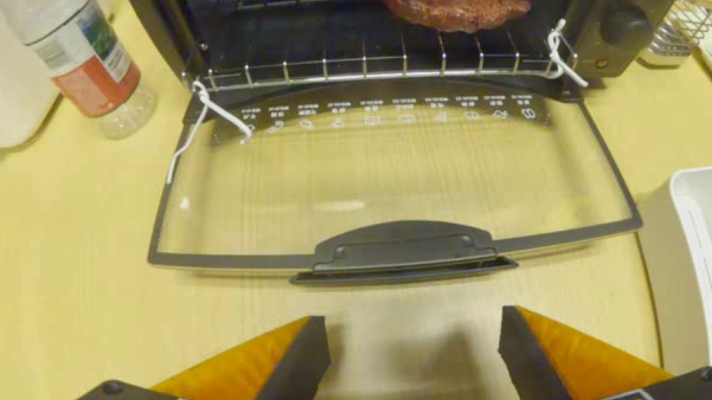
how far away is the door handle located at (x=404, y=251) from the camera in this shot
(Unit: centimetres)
17.5cm
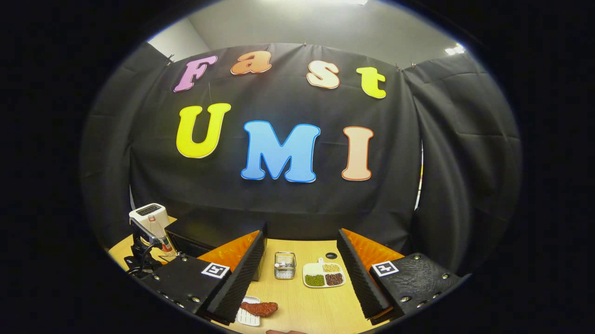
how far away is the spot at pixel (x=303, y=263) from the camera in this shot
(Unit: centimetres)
47.9cm
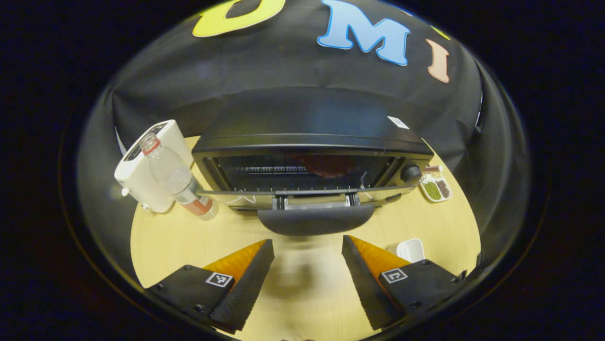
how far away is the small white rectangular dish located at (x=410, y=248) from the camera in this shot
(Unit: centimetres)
21.6cm
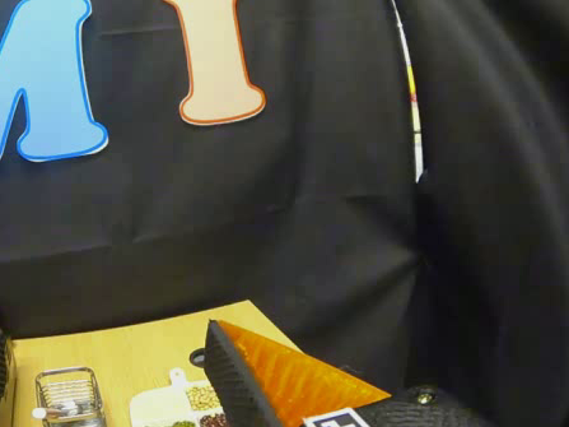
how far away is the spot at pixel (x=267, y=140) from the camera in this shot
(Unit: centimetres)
70.5cm
